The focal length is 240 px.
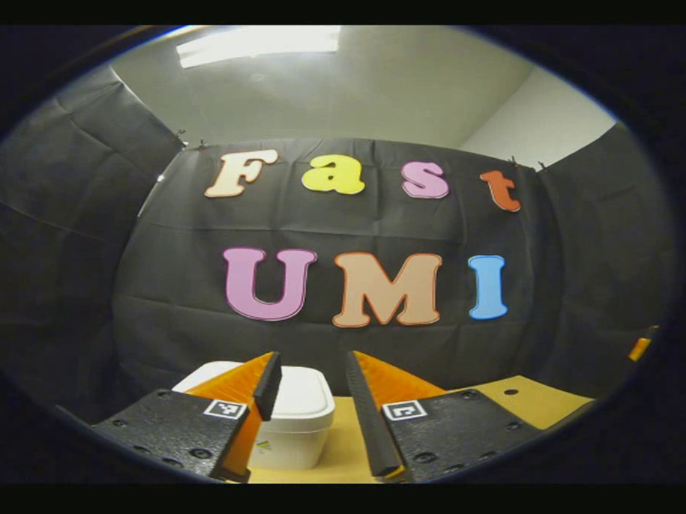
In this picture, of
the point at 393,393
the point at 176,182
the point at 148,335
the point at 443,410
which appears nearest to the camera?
the point at 443,410

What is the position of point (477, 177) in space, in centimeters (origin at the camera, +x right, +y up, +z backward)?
(59.9, 39.0, -85.8)

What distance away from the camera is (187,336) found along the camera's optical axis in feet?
2.136

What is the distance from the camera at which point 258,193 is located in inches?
31.88

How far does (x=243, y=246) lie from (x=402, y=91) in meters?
1.943

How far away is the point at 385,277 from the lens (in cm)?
73.1

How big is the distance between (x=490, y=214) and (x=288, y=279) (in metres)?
0.804

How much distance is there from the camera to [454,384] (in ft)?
2.198

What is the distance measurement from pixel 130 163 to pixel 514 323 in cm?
164.0

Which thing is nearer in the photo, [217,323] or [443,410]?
[443,410]

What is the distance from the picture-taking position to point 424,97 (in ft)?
5.048

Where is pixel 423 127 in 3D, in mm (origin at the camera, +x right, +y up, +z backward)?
(839, 1460, -1933)

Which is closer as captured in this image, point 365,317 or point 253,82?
point 365,317

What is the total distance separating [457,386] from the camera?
668 millimetres

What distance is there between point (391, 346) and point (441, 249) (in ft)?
1.303

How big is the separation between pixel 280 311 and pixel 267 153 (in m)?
0.734

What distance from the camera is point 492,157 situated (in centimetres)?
91.1

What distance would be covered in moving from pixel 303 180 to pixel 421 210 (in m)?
0.453

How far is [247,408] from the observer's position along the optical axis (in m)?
0.069

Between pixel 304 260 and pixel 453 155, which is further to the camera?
pixel 453 155

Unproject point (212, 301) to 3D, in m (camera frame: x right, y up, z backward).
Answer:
(-0.434, -0.172, -0.693)

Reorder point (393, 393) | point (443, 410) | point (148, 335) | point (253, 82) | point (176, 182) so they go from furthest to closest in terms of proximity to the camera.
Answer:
1. point (253, 82)
2. point (176, 182)
3. point (148, 335)
4. point (393, 393)
5. point (443, 410)

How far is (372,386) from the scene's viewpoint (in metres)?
0.098
